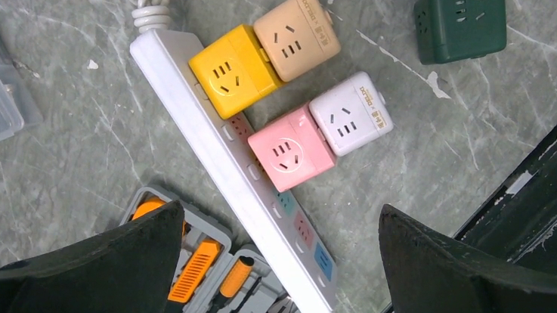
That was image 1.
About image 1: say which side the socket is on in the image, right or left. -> left
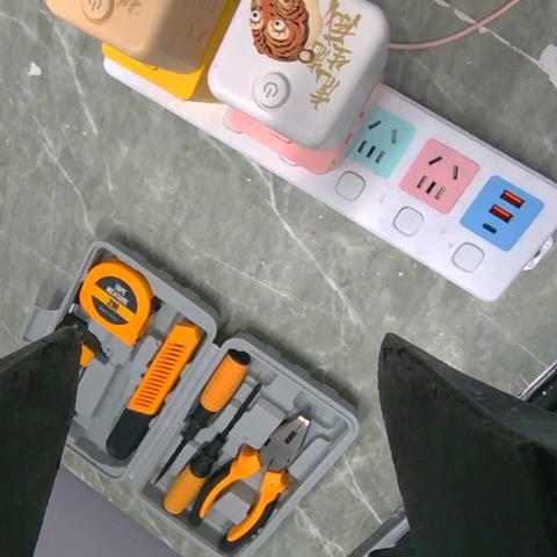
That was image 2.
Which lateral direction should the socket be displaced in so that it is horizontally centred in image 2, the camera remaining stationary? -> left
